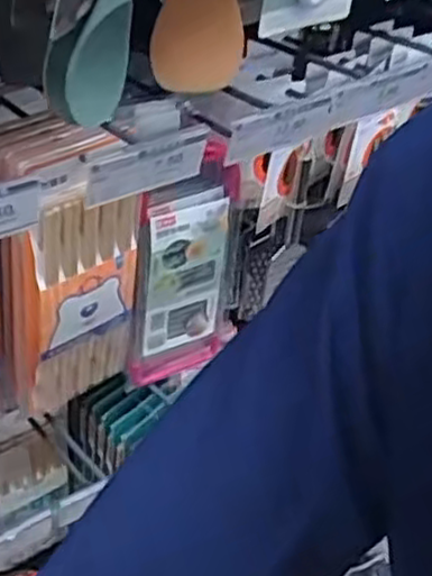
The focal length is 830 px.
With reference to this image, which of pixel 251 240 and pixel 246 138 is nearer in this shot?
pixel 246 138

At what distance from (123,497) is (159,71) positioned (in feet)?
1.338

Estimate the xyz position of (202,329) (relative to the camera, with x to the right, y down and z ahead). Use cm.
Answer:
(-1.5, 4.6, 92.9)

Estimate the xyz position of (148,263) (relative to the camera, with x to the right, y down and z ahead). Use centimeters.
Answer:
(-6.7, -2.5, 82.2)

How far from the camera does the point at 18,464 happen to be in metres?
1.050

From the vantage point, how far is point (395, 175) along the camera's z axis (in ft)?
1.024

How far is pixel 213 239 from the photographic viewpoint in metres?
0.852

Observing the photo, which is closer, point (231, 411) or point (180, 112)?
point (231, 411)

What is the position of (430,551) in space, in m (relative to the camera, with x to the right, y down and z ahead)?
(0.082, 0.102, 0.328)

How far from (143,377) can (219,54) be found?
393 mm

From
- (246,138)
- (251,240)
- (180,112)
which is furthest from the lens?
(251,240)

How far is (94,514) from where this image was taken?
36.2 centimetres

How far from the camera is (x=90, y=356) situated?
2.719ft

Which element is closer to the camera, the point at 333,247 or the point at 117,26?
the point at 333,247

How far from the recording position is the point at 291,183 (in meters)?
0.844

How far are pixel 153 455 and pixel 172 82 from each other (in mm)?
397

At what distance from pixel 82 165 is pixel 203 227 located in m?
0.189

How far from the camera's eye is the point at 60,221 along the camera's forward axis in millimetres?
682

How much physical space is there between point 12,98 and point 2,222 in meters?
0.265

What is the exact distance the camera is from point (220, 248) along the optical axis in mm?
865

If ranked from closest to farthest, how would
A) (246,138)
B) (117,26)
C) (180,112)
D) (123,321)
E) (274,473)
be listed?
1. (274,473)
2. (117,26)
3. (246,138)
4. (180,112)
5. (123,321)

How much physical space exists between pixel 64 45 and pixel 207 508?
329 millimetres

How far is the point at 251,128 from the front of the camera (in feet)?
2.129
